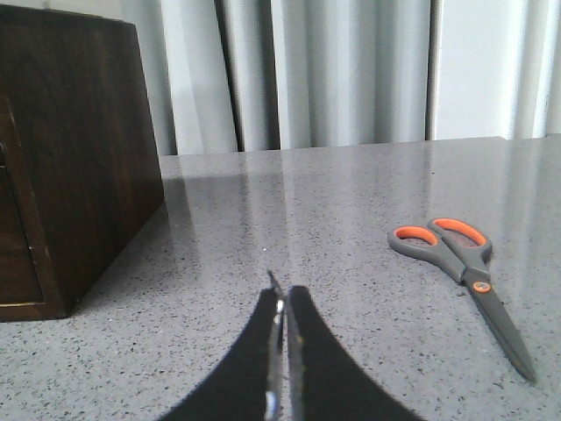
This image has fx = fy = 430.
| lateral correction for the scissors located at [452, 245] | right |
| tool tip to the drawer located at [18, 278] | 10.0 inches |
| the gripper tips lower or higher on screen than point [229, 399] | higher |
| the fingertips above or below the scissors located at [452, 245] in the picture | below |
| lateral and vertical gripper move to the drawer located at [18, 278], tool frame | left: 7.0 inches / down: 3.2 inches |
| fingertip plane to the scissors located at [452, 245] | 8.5 inches |
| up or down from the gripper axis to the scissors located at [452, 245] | down |
